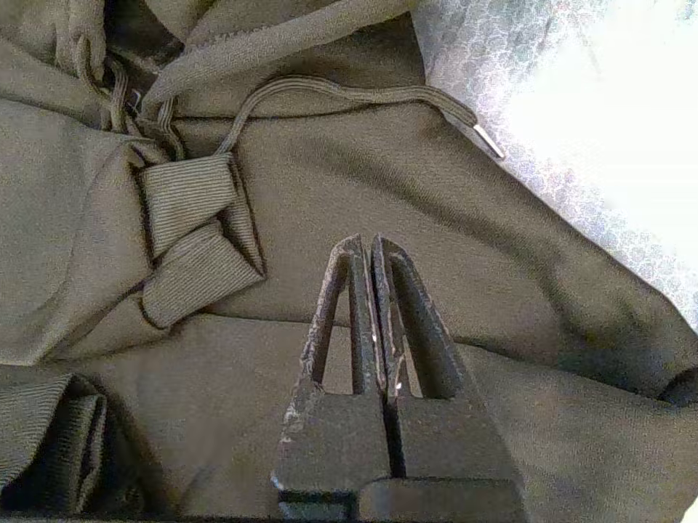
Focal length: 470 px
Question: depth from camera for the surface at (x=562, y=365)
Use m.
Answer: 0.205 m.

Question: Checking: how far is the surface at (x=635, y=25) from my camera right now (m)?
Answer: 0.186 m.

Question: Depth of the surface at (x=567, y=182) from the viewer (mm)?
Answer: 202 mm.

